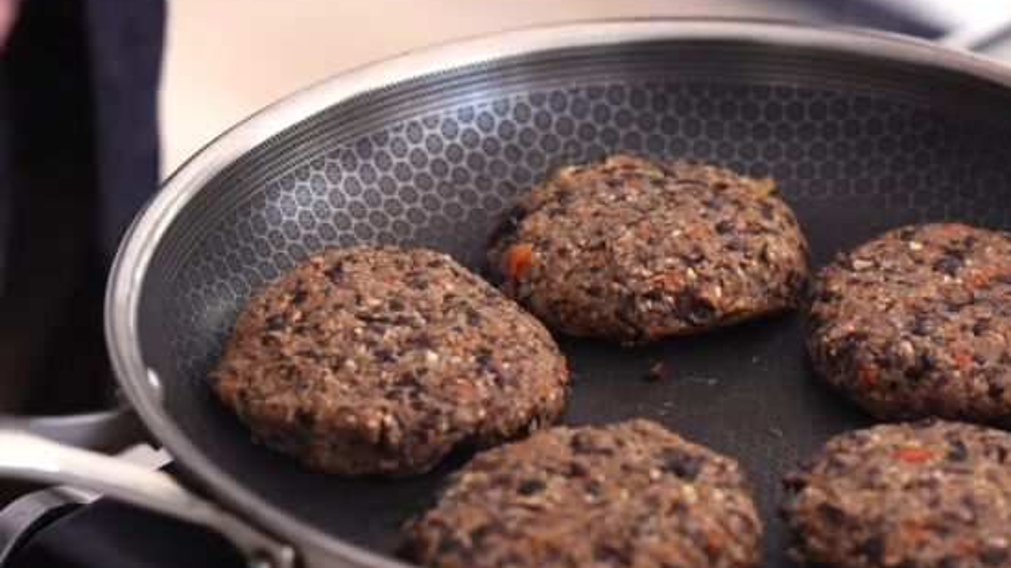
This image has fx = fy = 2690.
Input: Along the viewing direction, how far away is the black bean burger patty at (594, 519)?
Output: 683mm.
